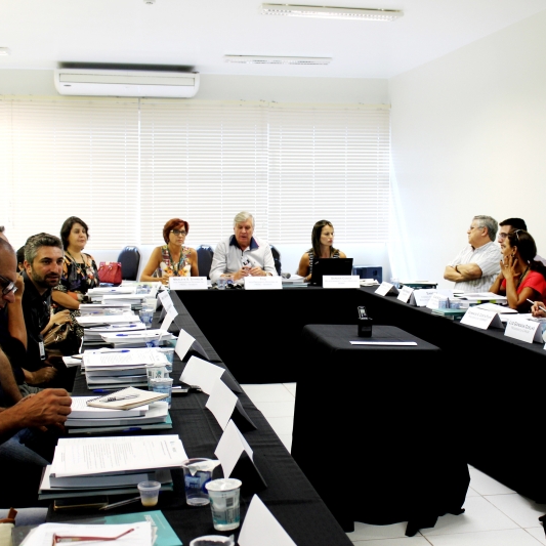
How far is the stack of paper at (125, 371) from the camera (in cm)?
227.0
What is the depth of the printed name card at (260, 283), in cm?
568.4
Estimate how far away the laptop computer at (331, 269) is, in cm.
591.8
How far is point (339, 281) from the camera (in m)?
5.801
